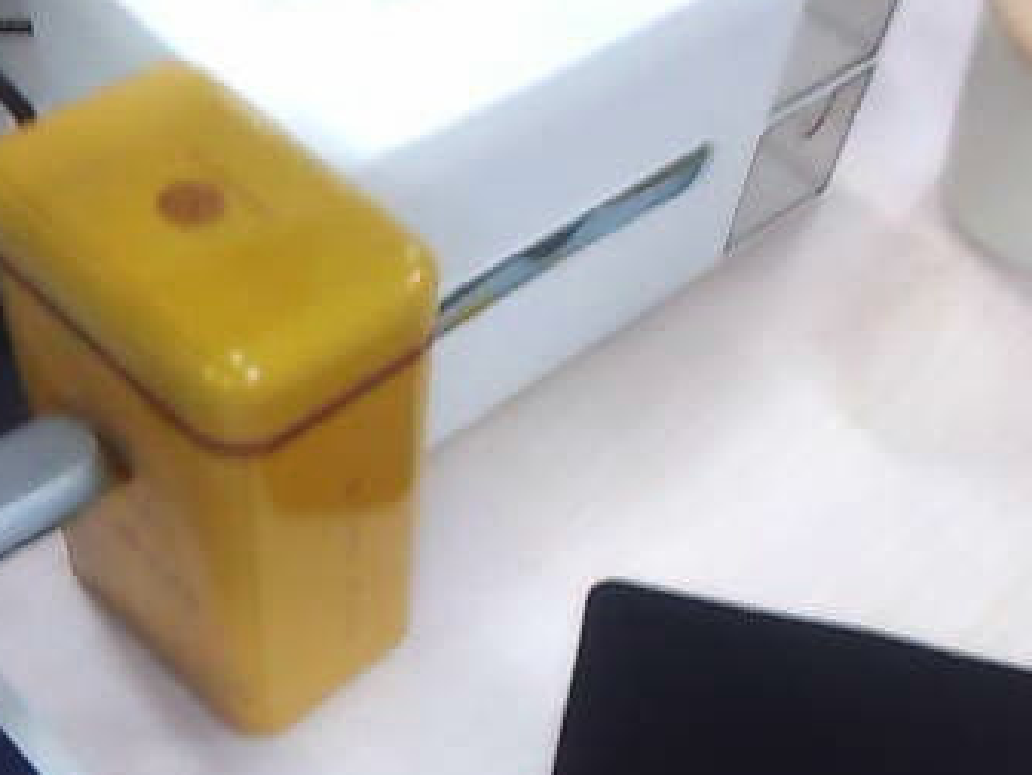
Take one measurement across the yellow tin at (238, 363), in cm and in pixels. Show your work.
Real size ≈ 15.3 cm
Edges: (158, 67), (328, 691)
Size in pixels = √((328 - 158)² + (691 - 67)²) = 647 px
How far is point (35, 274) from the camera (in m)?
0.272
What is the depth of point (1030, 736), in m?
0.386
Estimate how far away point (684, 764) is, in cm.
36.7
